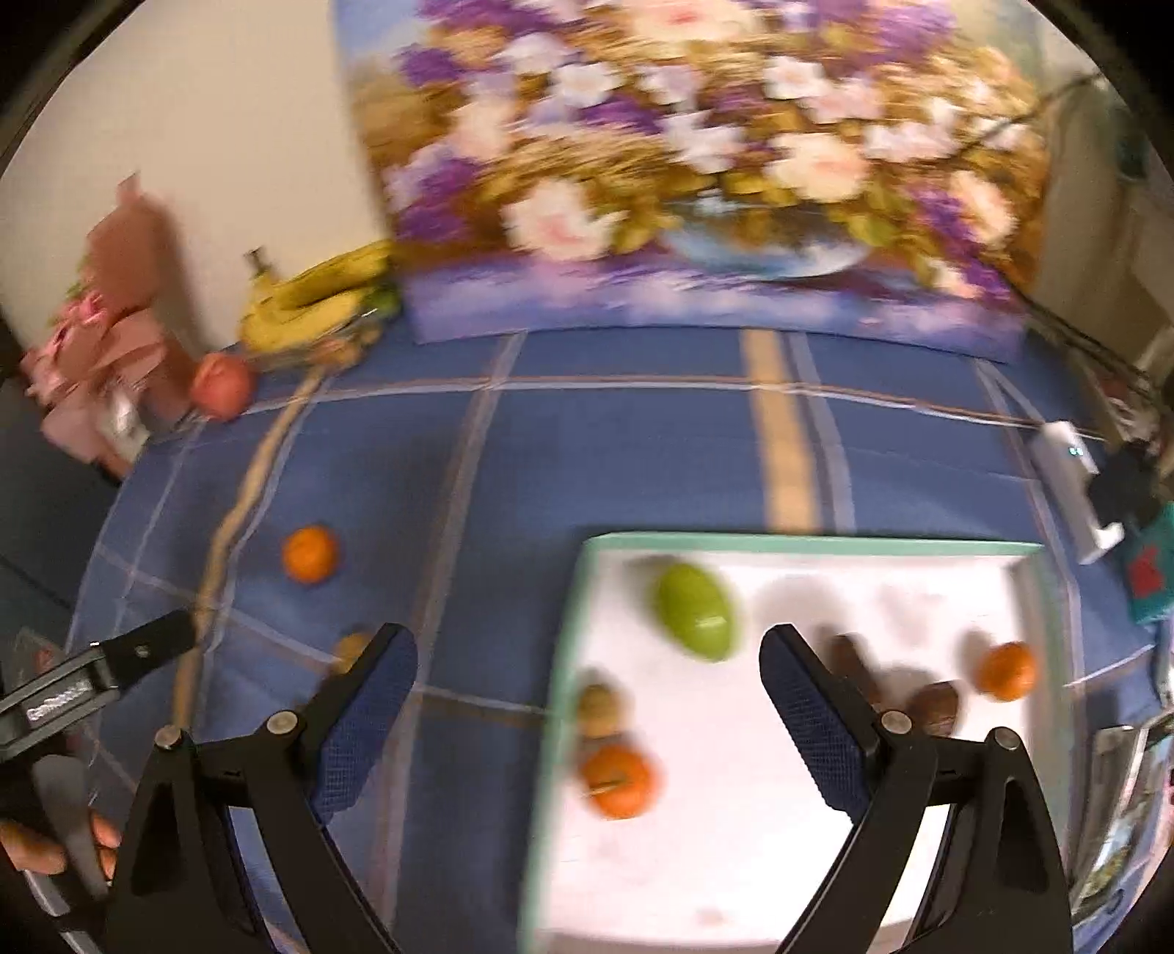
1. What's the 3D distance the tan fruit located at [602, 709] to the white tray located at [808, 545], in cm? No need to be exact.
It's about 13 centimetres.
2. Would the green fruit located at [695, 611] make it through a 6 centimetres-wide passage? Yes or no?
Yes
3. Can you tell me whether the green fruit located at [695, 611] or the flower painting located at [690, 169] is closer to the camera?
The green fruit is closer.
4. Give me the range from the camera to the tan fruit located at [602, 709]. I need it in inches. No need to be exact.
Estimated at 8 inches.
